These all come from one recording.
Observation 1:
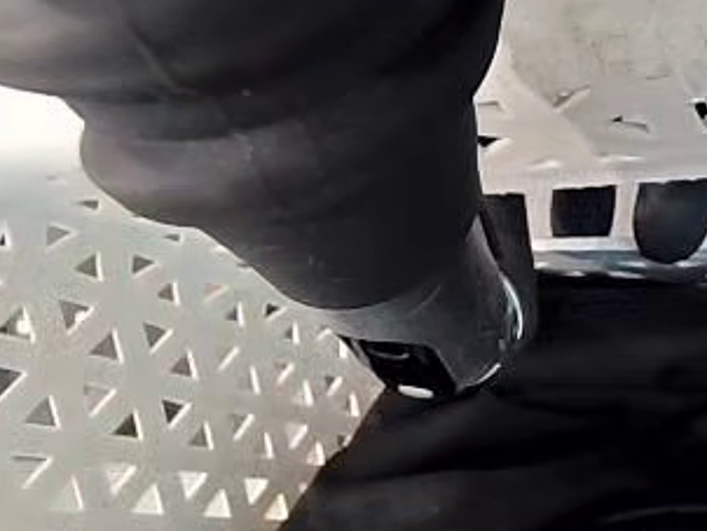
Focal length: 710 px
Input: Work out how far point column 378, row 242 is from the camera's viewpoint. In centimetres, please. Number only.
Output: 7.3
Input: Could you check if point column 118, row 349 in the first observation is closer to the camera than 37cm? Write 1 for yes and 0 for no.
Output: 1
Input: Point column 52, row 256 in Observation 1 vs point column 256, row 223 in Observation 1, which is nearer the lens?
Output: point column 256, row 223 in Observation 1
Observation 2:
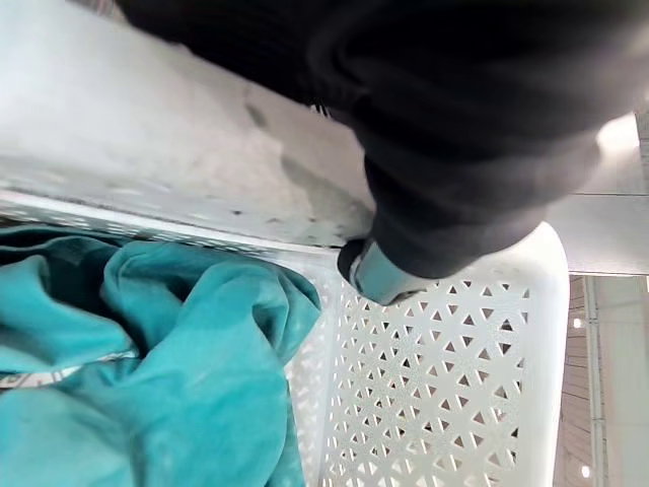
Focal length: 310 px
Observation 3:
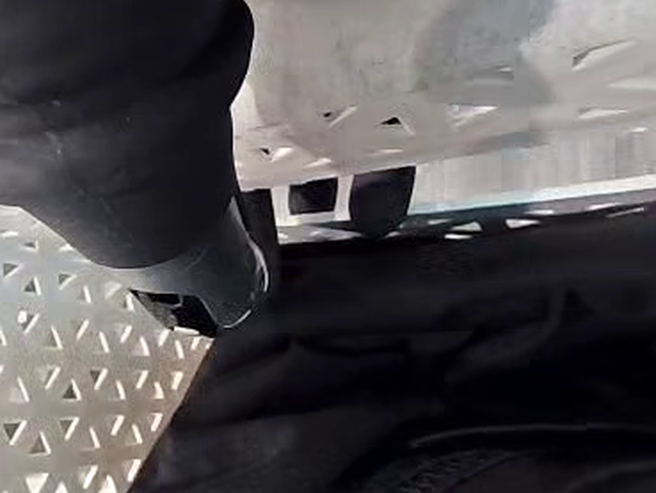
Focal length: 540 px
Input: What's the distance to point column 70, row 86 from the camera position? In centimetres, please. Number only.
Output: 5.3
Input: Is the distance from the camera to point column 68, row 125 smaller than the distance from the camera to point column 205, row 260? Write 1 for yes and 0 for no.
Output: 1
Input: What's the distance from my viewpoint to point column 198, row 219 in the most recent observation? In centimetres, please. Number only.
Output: 7.5
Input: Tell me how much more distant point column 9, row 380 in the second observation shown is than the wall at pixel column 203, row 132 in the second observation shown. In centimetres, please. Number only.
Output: 4.0
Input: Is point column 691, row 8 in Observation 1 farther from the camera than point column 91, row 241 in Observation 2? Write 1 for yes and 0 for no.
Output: 0
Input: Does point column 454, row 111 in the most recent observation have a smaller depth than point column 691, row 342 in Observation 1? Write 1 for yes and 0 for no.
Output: 1
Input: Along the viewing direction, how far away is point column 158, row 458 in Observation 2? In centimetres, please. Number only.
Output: 11.5
